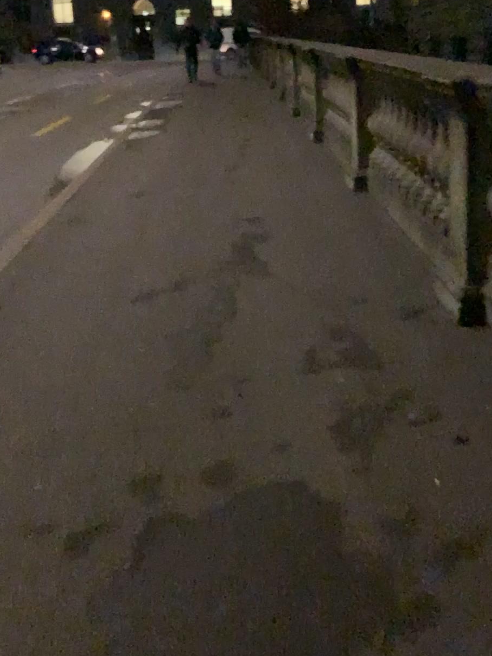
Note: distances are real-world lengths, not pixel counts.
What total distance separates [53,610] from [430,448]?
1.24 meters

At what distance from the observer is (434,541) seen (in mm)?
2302

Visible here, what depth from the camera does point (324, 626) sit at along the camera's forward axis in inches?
80.5

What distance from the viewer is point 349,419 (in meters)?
3.03

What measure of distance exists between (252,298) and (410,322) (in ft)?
3.05

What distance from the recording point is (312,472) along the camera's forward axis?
2.71 meters

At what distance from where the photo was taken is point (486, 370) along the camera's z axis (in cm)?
326

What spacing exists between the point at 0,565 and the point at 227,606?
26.2 inches

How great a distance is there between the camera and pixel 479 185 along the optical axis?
12.0ft

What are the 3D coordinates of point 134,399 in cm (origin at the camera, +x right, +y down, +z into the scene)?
(-43, 27, 338)

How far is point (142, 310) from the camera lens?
443 centimetres

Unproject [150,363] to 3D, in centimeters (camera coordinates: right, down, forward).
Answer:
(-40, 15, 373)

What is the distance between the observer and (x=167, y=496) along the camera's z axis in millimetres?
2665

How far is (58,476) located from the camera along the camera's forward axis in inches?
112

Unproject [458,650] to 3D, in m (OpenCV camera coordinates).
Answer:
(0.46, 0.70, 1.93)
